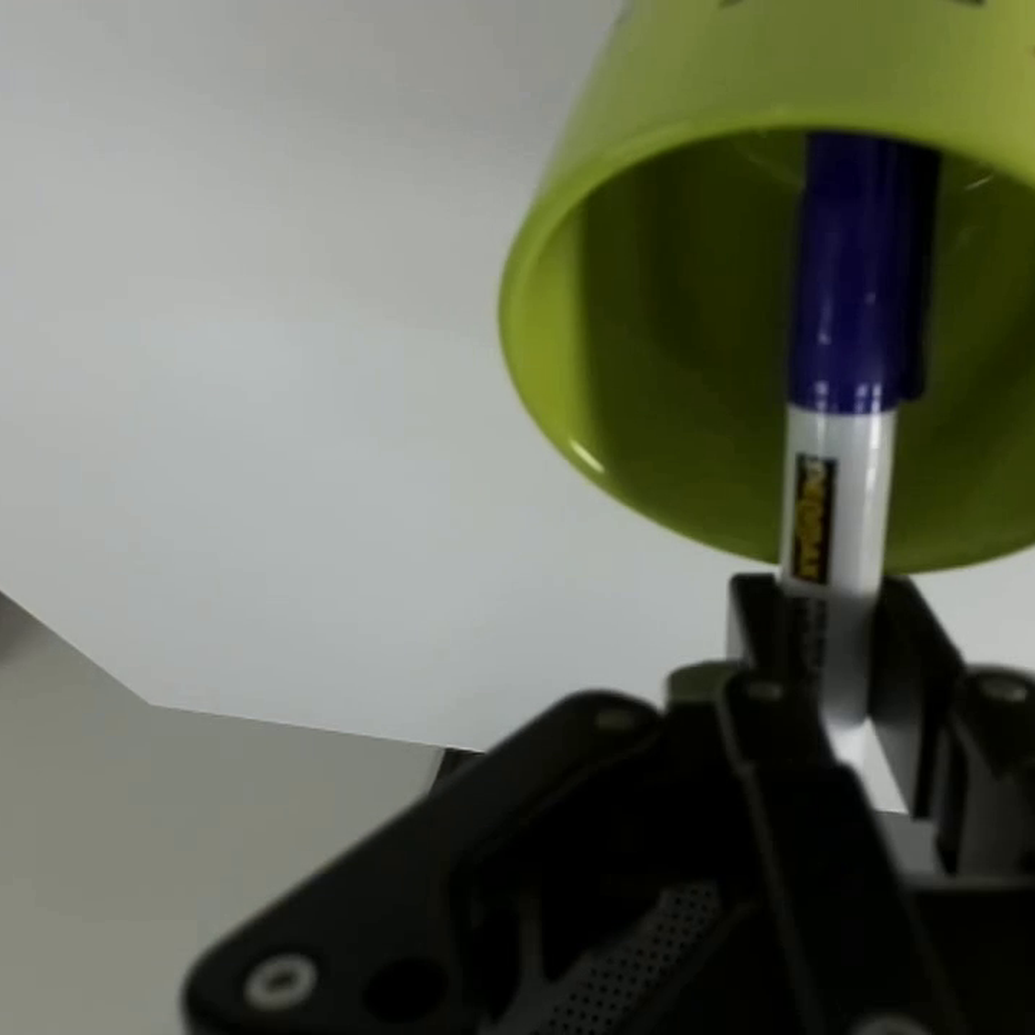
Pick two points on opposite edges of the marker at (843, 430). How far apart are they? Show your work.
Actual size ≈ 1.5 cm
Opposite edges: (787, 426), (894, 434)
Size in the image = √((894 − 787)² + (434 − 426)²) = 107 px
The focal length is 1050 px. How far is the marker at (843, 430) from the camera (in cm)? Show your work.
Depth = focal length × actual size ÷ size in the image = 1050 × 1.5 ÷ 107 = 14.7 cm
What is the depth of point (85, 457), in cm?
40.4
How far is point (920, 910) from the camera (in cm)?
9.3
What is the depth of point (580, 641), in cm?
43.0
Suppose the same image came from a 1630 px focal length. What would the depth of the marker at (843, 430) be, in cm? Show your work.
Depth = focal length × actual size ÷ size in the image = 1630 × 1.5 ÷ 107 = 22.9 cm
